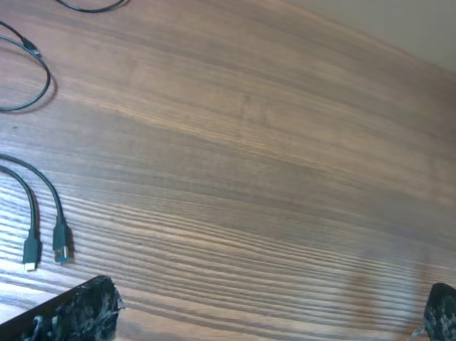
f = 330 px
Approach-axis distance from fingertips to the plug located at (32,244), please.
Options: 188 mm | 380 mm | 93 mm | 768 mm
188 mm
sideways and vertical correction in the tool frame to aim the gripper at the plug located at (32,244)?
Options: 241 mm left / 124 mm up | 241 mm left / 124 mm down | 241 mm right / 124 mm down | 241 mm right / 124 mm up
241 mm left / 124 mm down
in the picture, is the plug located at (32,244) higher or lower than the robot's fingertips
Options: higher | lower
higher
